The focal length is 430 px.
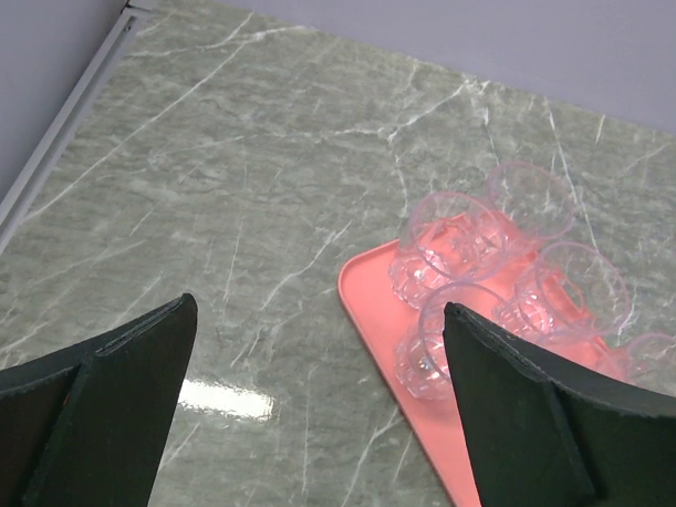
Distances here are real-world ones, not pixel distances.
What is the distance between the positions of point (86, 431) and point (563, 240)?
1.685 ft

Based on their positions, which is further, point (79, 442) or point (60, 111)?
point (60, 111)

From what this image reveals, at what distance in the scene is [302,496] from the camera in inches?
12.87

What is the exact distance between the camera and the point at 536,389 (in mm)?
80

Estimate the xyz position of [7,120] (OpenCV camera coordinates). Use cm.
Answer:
(-31.7, -12.8, 41.0)

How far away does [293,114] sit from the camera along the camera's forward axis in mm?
502

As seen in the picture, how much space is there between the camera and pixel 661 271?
0.504 m

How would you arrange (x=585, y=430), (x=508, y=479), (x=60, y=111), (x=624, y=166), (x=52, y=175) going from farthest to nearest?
(x=624, y=166) > (x=60, y=111) > (x=52, y=175) > (x=508, y=479) > (x=585, y=430)

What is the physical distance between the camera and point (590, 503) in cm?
6.7

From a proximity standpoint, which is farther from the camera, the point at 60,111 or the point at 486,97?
the point at 486,97

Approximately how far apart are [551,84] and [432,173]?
0.256 meters

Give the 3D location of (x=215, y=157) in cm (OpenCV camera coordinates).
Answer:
(-12.8, -10.0, 45.2)

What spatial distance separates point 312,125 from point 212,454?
353mm

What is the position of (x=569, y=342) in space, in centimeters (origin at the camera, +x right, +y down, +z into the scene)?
(23.2, 8.9, 43.0)

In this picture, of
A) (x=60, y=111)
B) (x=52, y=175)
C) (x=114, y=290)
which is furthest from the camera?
(x=60, y=111)

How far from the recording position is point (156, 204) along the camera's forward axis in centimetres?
41.5

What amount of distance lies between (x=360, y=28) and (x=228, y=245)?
359mm

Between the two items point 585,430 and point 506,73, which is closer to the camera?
point 585,430

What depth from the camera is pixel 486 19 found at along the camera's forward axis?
539 millimetres

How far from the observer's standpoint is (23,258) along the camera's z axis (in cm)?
36.7

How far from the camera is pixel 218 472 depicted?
32.3cm

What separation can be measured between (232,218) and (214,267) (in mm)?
55

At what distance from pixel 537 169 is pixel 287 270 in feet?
1.133
